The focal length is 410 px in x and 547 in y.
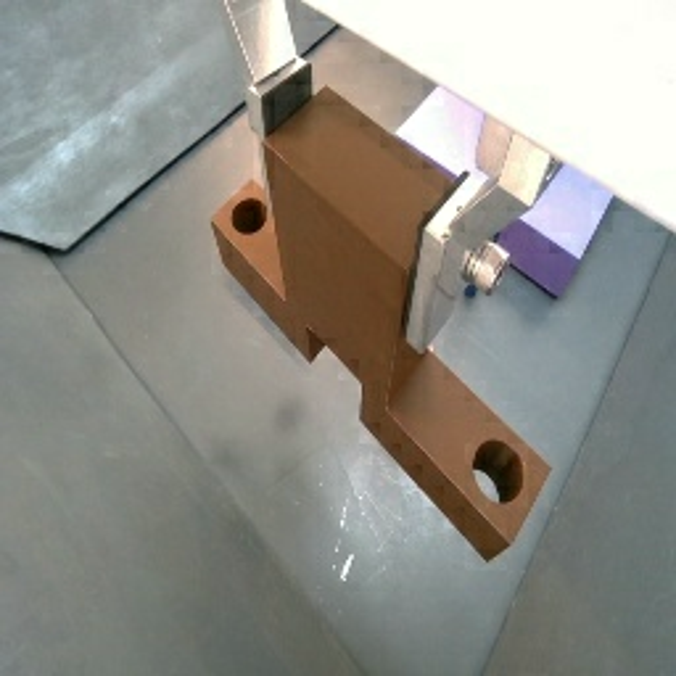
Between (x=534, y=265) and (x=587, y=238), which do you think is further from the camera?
(x=534, y=265)

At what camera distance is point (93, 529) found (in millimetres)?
283

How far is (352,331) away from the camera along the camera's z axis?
15.8cm

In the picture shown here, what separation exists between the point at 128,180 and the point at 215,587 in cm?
40.3

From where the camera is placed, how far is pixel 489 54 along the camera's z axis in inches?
2.65

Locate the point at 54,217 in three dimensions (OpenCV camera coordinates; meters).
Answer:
(-0.328, -0.107, 0.484)

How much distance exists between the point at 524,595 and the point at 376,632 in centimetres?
12.1

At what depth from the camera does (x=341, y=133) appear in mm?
136

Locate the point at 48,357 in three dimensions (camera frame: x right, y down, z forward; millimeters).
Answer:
(-252, 13, 365)

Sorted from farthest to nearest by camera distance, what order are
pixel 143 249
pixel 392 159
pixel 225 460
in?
pixel 143 249 > pixel 225 460 > pixel 392 159

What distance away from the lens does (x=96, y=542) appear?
27.8 cm

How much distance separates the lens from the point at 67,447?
315 mm

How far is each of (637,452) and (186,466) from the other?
389 millimetres

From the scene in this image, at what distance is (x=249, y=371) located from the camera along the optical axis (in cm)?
42.9

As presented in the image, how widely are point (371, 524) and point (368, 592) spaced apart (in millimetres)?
43

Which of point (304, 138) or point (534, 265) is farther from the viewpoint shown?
point (534, 265)

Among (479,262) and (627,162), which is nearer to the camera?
(627,162)

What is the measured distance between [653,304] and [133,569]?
52.0 centimetres

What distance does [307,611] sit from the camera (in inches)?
13.14

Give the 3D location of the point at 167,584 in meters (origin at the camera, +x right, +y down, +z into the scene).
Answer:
(-0.114, 0.130, 0.287)

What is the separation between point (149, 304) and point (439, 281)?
0.426 m

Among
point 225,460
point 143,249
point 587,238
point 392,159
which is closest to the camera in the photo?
point 392,159

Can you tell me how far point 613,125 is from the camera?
0.195 feet
